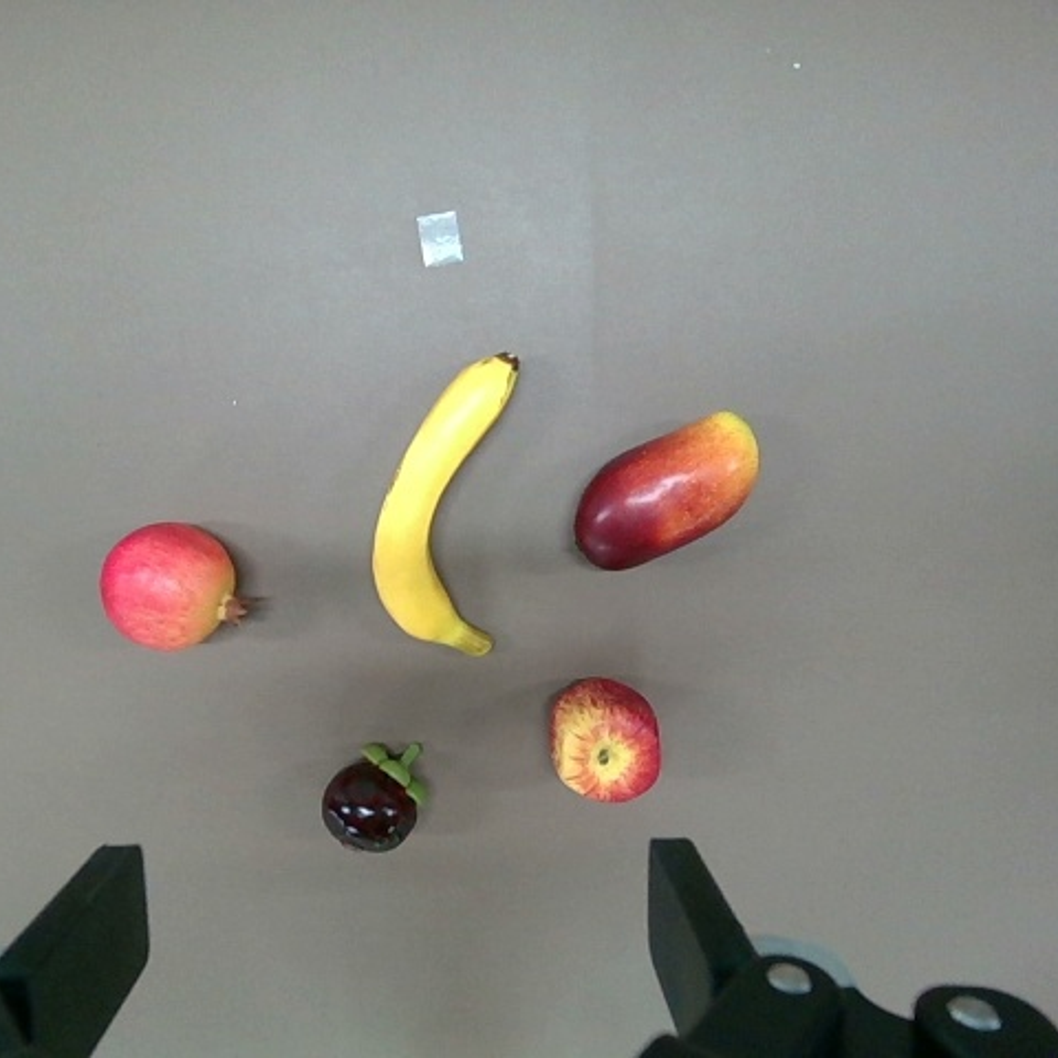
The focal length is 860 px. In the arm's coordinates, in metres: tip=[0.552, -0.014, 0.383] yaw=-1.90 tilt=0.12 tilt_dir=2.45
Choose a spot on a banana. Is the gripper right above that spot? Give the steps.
Banana: at (413, 594)
Spot straight below the gripper: (465, 514)
Gap right in the image ≈ -0.032 m
Gap up in the image ≈ -0.043 m
Image right, in the arm's axes = (cos(yaw), sin(yaw)) = (cos(-1.90), sin(-1.90)) = (-0.323, -0.946)
Image up, in the arm's axes = (-sin(yaw), cos(yaw)) = (0.946, -0.323)
Move = gap right × image right + gap up × image up = -0.032 × (-0.323, -0.946) + (-0.043) × (0.946, -0.323) = (-0.030, 0.044) m
Goal = tip + move = (0.552, -0.014) + (-0.030, 0.044) = (0.522, 0.030) m
Length of the move = √((-0.030)² + 0.044²) = 0.053 m
Lined up (within 0.02 m)? 0.053 ≥ 0.02, so no
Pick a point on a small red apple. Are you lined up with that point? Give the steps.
Small red apple: at (605, 732)
Spot straight below the gripper: (465, 514)
Gap right in the image ≈ 0.082 m
Gap up in the image ≈ -0.123 m
Image right, in the arm's axes = (cos(yaw), sin(yaw)) = (cos(-1.90), sin(-1.90)) = (-0.323, -0.946)
Image up, in the arm's axes = (-sin(yaw), cos(yaw)) = (0.946, -0.323)
Move = gap right × image right + gap up × image up = 0.082 × (-0.323, -0.946) + (-0.123) × (0.946, -0.323) = (-0.143, -0.038) m
Goal = tip + move = (0.552, -0.014) + (-0.143, -0.038) = (0.409, -0.052) m
Length of the move = √((-0.143)² + (-0.038)²) = 0.148 m
Lined up (within 0.02 m)? 0.148 ≥ 0.02, so no
